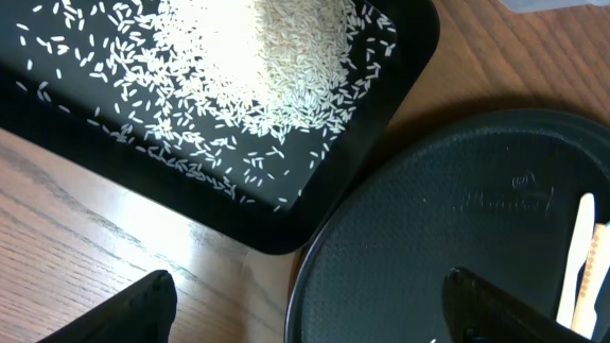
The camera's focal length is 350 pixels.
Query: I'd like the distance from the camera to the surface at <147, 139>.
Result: ~0.233 m
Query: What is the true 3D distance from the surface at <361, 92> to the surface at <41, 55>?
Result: ~0.205 m
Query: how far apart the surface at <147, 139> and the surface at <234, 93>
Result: ~0.066 m
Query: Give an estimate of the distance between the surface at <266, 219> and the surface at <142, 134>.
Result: ~0.104 m
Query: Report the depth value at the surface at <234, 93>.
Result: ~0.232 m
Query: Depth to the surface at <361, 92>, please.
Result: ~0.246 m
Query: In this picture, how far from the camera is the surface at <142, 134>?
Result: ~0.231 m
